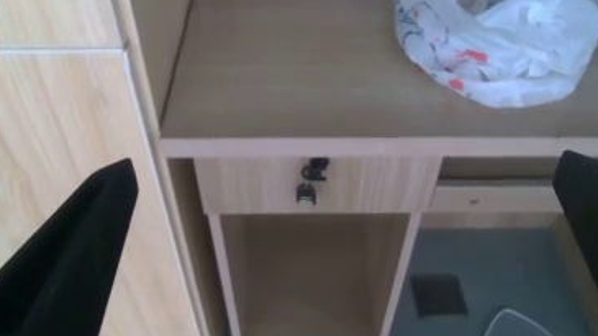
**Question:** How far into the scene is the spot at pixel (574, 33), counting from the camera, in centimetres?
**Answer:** I'd estimate 51.8 cm.

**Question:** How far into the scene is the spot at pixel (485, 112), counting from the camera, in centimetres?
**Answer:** I'd estimate 54.8 cm.

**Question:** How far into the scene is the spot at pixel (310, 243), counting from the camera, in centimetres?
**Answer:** I'd estimate 102.3 cm.

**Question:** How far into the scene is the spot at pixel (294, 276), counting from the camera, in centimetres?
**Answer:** I'd estimate 97.8 cm.

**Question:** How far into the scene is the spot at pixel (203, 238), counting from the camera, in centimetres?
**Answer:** I'd estimate 71.7 cm.

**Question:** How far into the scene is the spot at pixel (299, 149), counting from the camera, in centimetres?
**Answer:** I'd estimate 52.5 cm.

